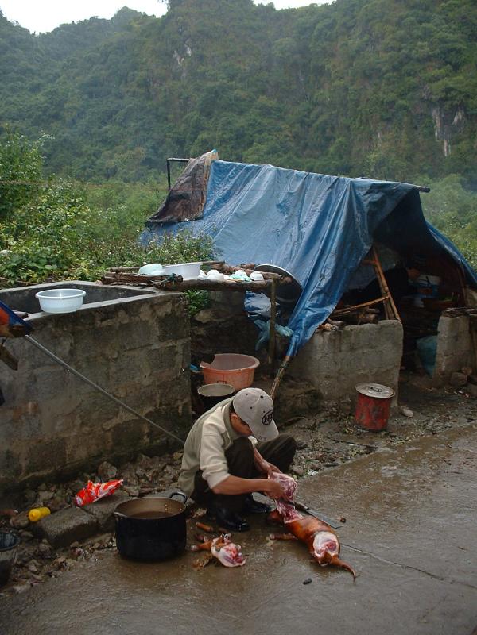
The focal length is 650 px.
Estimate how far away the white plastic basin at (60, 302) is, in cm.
502.3
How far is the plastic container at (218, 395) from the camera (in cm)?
632.8
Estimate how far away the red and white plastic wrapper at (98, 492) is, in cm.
483.6
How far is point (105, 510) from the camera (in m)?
4.707
